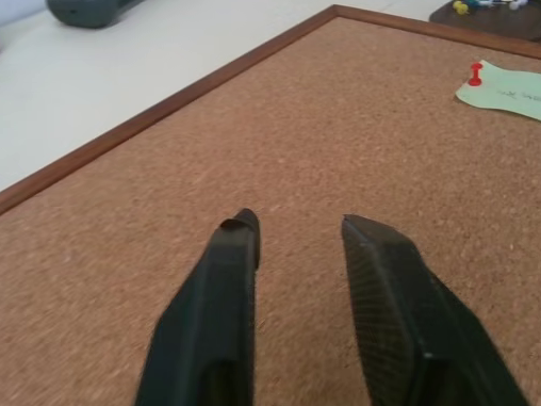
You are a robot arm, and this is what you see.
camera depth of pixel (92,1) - 44 cm.
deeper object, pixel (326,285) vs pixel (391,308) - Pixel (326,285).
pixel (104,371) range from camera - 15 cm.
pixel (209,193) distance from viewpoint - 21 cm.
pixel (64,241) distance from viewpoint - 20 cm.
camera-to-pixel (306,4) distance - 42 cm.
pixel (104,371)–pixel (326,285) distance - 9 cm.
